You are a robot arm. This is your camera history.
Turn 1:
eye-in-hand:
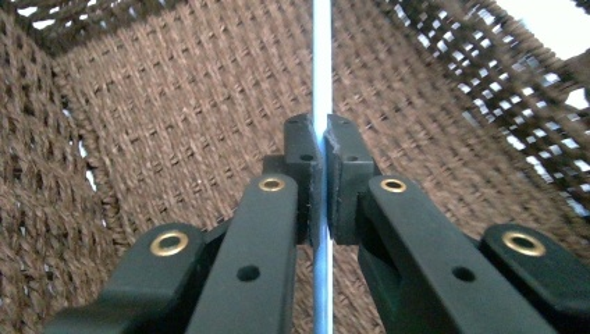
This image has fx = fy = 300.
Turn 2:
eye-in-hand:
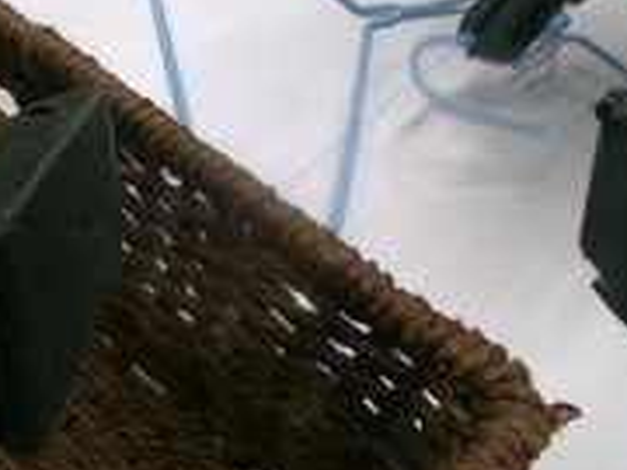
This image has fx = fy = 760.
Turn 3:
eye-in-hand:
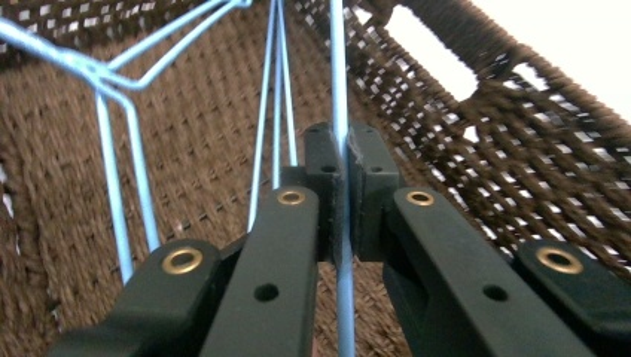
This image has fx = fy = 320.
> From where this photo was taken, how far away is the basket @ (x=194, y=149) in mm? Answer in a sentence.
It's 224 mm away.
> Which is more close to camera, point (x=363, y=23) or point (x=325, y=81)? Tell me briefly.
Looks like point (x=363, y=23).
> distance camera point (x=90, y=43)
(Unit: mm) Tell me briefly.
248 mm.
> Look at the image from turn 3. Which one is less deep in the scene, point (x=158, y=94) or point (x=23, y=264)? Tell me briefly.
Closer: point (x=23, y=264)
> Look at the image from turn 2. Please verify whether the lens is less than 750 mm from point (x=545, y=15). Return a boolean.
True
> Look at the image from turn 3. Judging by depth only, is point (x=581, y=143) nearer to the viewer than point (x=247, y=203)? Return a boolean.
True
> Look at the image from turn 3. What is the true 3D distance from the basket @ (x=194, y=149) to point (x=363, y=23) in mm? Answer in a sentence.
My estimate is 153 mm.
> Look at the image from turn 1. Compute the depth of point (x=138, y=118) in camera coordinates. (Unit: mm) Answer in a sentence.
I'd estimate 202 mm.
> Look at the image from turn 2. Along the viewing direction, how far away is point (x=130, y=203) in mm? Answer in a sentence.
It's roughly 195 mm from the lens.
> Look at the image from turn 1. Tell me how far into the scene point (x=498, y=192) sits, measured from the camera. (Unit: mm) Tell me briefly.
196 mm, roughly.
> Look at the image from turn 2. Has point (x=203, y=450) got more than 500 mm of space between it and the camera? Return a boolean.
False
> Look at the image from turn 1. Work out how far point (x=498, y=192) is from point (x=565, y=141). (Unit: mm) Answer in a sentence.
It comes to 46 mm.
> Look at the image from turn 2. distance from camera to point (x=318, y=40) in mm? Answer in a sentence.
Its depth is about 365 mm.
